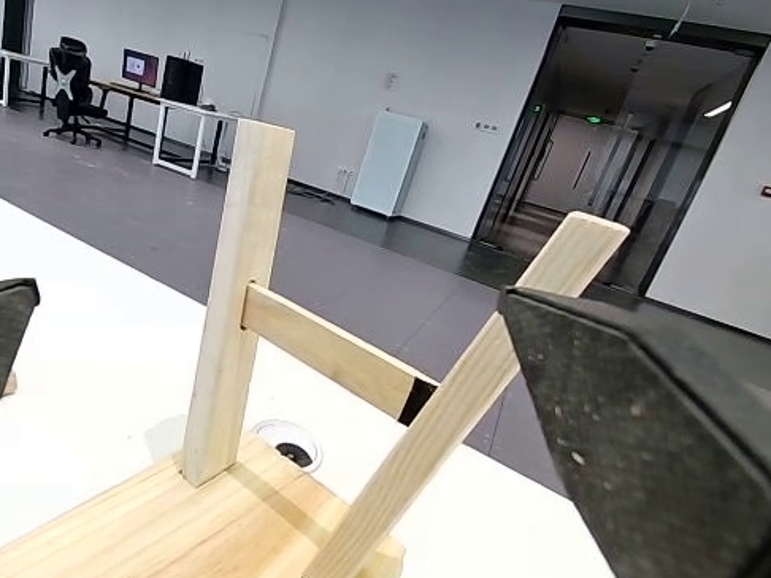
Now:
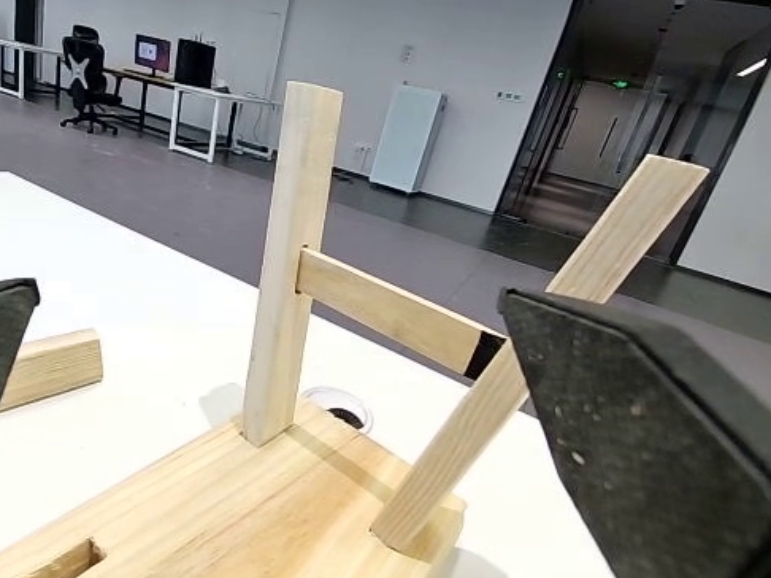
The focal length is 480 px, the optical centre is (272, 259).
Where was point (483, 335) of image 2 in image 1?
[415, 382]
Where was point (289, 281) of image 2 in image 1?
[234, 317]
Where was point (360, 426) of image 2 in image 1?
[308, 463]
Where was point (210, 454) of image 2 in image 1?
[144, 494]
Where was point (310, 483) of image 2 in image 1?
[246, 526]
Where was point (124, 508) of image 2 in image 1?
[45, 553]
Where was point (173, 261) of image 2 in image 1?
[136, 283]
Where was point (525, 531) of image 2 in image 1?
[465, 576]
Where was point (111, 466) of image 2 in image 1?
[40, 504]
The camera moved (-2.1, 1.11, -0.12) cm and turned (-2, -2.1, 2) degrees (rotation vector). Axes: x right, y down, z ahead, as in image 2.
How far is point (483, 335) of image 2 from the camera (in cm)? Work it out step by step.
Match in image 1: (415, 382)
Lens distortion: small
Corrected for the turn = (415, 382) rotated by (2, 2.1, -2) degrees = (437, 360)
Shift in x = 437 - 483 = -46 px
Pixels from centre = 437 - 272 = 165 px
Depth = (focal length · move right - pixels from centre · move ahead) / shift = (480 · (-2.1) - 165 · (-0.12)) / (-46) = (-1008 - (-19.8)) / (-46) = -988.2 / (-46) = 21.5 cm
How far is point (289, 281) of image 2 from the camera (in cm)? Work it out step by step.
Match in image 1: (234, 317)
Lens distortion: small
Corrected for the turn = (234, 317) rotated by (2, 2.1, -2) degrees = (254, 301)
Shift in x = 254 - 289 = -35 px
Pixels from centre = 254 - 272 = -18 px
Depth = (focal length · move right - pixels from centre · move ahead) / shift = (480 · (-2.1) - (-18) · (-0.12)) / (-35) = (-1008 - 2.16) / (-35) = -1010.16 / (-35) = 28.9 cm
